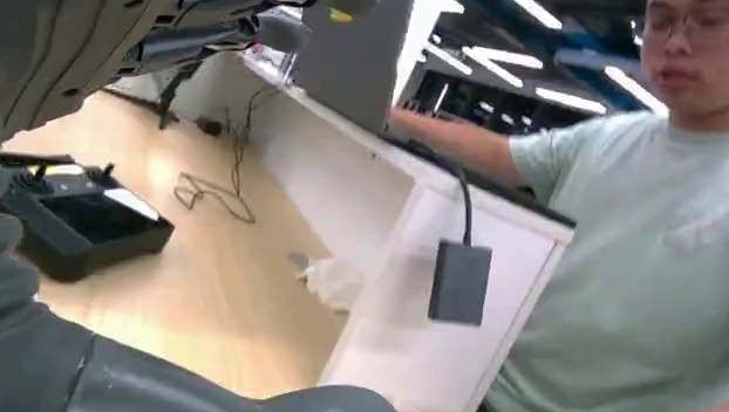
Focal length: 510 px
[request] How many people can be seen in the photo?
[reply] One person
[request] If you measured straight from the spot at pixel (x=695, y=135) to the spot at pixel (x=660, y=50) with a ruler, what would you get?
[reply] I get 11.7 centimeters.
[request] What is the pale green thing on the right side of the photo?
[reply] It is a short-sleeved T-shirt worn by a person.
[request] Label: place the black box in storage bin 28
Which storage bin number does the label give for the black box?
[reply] Bin 28
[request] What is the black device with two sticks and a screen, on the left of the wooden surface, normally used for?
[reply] Remote controlling a machine
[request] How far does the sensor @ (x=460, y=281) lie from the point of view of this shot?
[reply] I'd say 42.7 centimeters.
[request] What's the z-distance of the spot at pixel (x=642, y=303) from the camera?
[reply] Somewhere near 62.1 centimeters.
